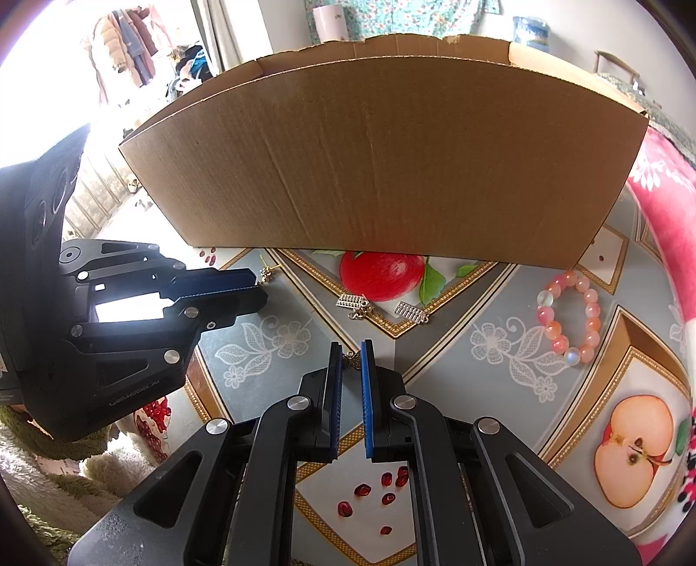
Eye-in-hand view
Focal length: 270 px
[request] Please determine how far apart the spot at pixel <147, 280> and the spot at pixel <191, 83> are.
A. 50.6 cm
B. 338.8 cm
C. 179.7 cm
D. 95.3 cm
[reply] C. 179.7 cm
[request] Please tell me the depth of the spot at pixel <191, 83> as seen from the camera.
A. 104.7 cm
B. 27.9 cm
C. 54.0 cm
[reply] A. 104.7 cm
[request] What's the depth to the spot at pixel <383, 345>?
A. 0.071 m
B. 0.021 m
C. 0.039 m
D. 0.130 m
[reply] D. 0.130 m
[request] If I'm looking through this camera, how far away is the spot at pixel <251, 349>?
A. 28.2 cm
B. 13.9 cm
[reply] B. 13.9 cm
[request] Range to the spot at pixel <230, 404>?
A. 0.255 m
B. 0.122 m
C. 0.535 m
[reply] B. 0.122 m
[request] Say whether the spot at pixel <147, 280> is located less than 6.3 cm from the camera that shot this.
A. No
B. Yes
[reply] A. No
